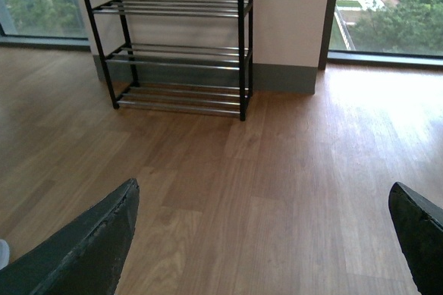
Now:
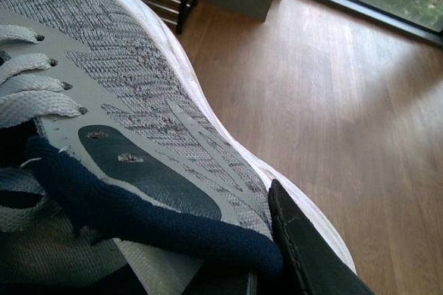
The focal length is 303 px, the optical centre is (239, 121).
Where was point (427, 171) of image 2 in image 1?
out of view
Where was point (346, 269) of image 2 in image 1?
on the gripper
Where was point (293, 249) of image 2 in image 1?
on the gripper
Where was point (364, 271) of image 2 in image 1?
out of view
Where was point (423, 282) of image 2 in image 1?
out of view
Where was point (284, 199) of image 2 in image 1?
on the gripper
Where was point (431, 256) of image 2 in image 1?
out of view
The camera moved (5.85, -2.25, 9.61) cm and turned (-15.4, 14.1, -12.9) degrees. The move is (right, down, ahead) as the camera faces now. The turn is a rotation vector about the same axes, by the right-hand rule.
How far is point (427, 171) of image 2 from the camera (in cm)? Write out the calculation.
Same point in image 1: out of view, so can't triangulate
Depth by eye ≈ 87.9 cm
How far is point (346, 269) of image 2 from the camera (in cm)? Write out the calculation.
Same point in image 1: it moves with the camera, so can't triangulate
Depth by eye ≈ 6.2 cm
